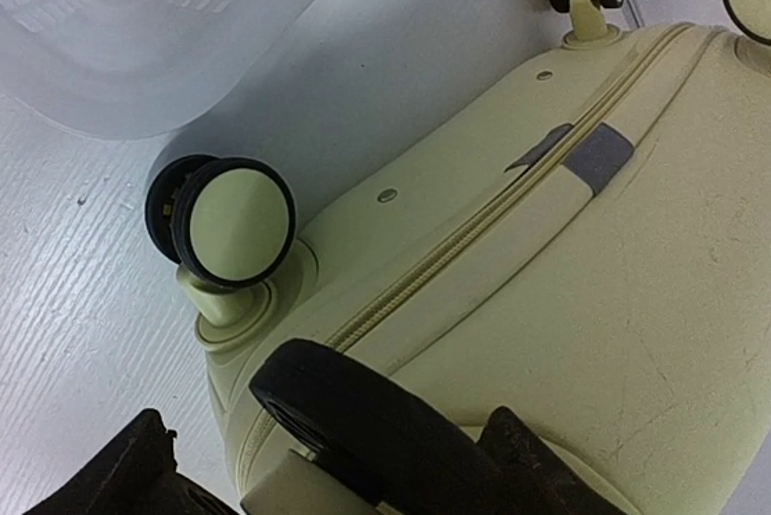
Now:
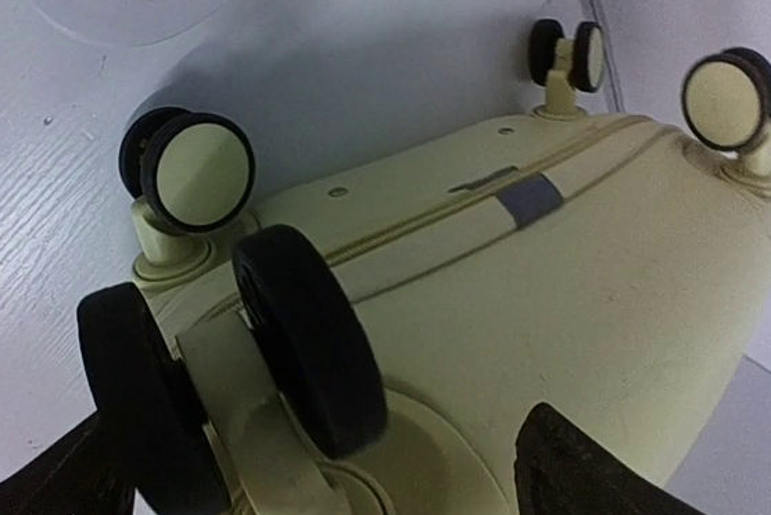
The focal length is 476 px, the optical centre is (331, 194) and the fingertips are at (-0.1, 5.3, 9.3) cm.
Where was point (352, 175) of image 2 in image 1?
[397, 169]
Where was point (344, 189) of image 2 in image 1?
[393, 190]
